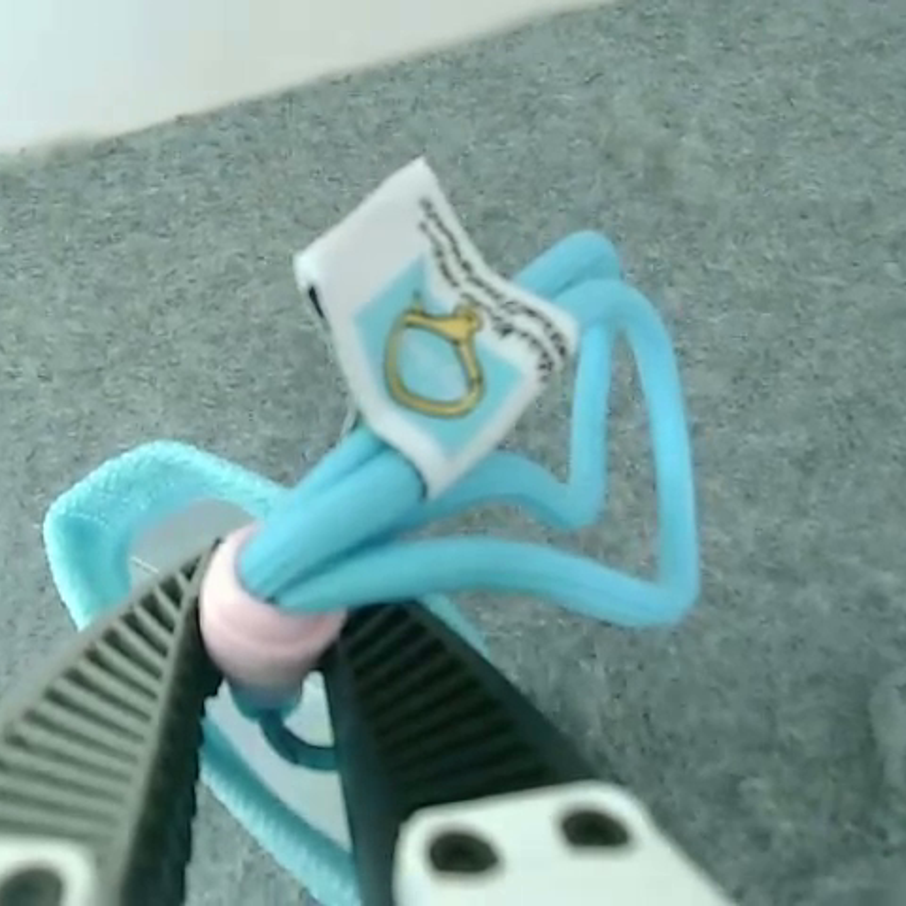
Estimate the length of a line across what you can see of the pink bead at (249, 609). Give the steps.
Actual size ≈ 1.8 cm
Edges: (208, 568), (309, 671)
Size in the image = sqrt((309 - 208)^2 + (671 - 568)^2) = 144 px
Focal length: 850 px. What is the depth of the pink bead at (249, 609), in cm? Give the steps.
Distance from the camera = focal length * actual size / size in the image = 850 * 1.8 / 144 = 10.6 cm
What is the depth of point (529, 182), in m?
0.323
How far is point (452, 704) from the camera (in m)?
0.094
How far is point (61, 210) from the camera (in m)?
0.330
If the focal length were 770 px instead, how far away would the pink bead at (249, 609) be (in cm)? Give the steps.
Distance from the camera = focal length * actual size / size in the image = 770 * 1.8 / 144 = 9.6 cm
